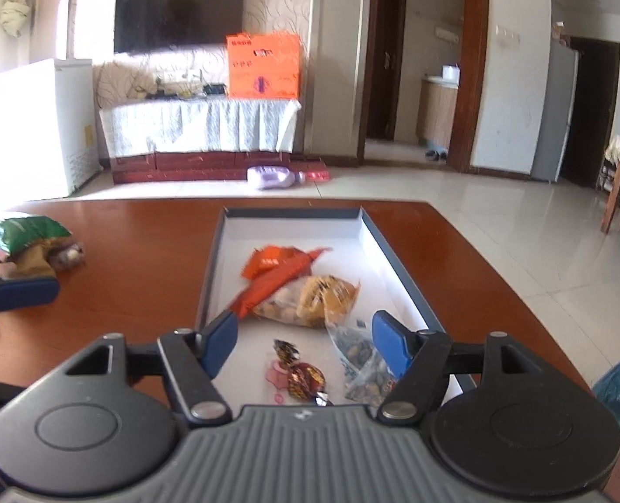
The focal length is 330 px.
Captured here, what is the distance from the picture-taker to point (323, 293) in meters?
0.246

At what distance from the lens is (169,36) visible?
5.444 feet

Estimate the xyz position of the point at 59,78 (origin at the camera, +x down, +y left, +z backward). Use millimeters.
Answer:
(-984, 1450, -1253)

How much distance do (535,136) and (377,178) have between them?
1.803m

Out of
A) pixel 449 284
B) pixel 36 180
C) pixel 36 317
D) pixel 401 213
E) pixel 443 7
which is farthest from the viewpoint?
pixel 443 7

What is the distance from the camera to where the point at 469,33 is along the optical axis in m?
1.999

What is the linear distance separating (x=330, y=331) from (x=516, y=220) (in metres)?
1.972

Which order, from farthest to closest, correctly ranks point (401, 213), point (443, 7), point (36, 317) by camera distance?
point (443, 7)
point (401, 213)
point (36, 317)

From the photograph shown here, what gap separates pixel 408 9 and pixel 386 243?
12.201ft

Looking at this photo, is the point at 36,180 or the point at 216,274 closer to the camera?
the point at 216,274

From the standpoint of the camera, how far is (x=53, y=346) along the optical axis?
213 mm

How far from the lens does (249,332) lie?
0.257 meters

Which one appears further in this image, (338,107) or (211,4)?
(338,107)

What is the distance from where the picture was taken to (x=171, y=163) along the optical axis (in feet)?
5.962

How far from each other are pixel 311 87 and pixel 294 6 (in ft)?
2.008

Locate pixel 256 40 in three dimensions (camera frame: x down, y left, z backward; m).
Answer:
(-1.135, 0.288, -1.472)

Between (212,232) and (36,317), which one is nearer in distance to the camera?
(36,317)

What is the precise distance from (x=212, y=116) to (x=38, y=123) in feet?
3.685

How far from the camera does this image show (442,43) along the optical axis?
2949 millimetres

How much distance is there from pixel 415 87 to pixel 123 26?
9.926 ft

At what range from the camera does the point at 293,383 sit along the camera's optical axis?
20.0 cm

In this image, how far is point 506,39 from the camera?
1.905 metres

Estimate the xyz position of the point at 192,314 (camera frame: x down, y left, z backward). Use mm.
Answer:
(58, 106, -277)
